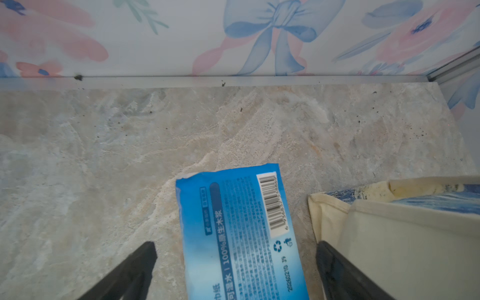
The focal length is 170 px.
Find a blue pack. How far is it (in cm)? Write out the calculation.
Location: (240, 251)
Endpoints: (183, 245), (293, 230)
Apparent size = sqrt((293 - 183)^2 + (245 - 230)^2) = 111 px
Real size ≈ 8.7 cm
Depth = focal length * real size / apparent size = 170 * 8.7 / 111 = 13.3 cm
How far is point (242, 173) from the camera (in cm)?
13.8
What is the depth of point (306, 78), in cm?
28.2
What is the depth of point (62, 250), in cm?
14.6
